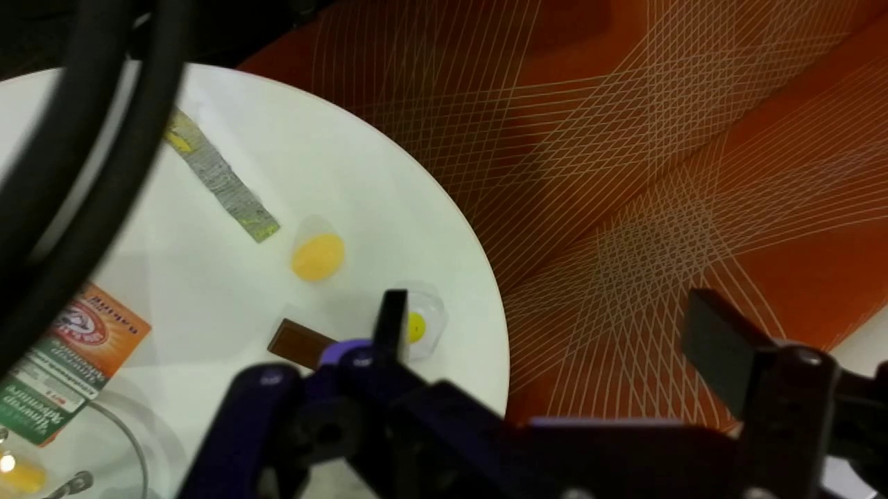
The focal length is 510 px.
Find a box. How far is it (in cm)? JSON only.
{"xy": [60, 376], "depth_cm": 31.7}
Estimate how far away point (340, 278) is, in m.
0.474
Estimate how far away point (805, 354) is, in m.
0.118
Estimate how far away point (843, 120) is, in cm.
76.3
